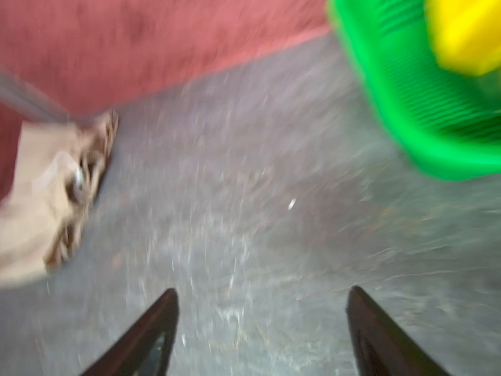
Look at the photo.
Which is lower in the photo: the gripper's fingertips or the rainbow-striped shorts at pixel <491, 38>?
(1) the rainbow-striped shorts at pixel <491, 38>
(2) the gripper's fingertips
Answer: 2
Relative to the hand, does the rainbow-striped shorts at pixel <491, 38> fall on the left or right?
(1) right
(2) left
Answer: 1
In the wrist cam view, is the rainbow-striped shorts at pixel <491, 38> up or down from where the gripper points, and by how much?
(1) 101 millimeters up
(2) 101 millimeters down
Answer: 1
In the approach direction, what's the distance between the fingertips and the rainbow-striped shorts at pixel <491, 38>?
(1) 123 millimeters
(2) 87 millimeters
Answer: 1
